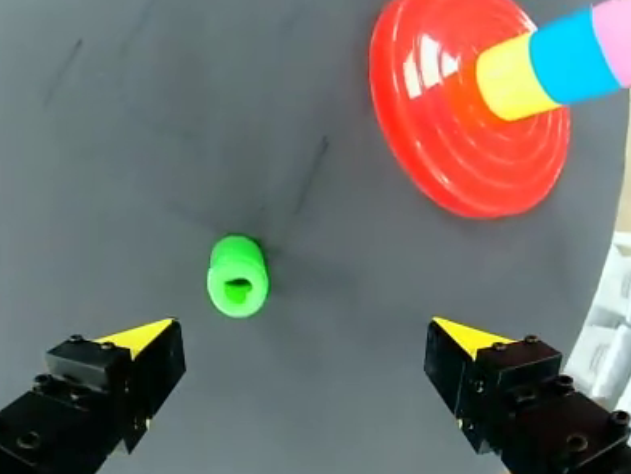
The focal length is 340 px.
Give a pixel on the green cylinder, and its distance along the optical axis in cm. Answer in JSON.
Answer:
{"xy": [235, 277], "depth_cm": 12.5}

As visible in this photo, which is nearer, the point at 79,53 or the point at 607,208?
the point at 79,53

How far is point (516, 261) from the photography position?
218 millimetres

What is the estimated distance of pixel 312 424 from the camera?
0.20 meters

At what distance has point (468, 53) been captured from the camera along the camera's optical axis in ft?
0.55

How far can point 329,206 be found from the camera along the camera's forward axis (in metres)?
0.19

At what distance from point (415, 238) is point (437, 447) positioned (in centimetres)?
18.2

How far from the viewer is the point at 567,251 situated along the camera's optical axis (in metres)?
0.23

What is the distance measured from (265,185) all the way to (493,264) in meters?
0.16

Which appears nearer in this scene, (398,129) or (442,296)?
(398,129)

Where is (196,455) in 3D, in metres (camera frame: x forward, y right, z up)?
(0.187, -0.080, -0.151)

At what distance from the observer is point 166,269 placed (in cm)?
17.2

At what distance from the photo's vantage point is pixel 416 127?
0.17 m

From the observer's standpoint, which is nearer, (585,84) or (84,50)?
(585,84)

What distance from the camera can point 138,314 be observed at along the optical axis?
17.1 centimetres

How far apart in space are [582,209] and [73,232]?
38.2cm

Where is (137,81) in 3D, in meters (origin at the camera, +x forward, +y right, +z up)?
(0.156, -0.100, 0.085)

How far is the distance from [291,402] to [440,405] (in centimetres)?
11.4
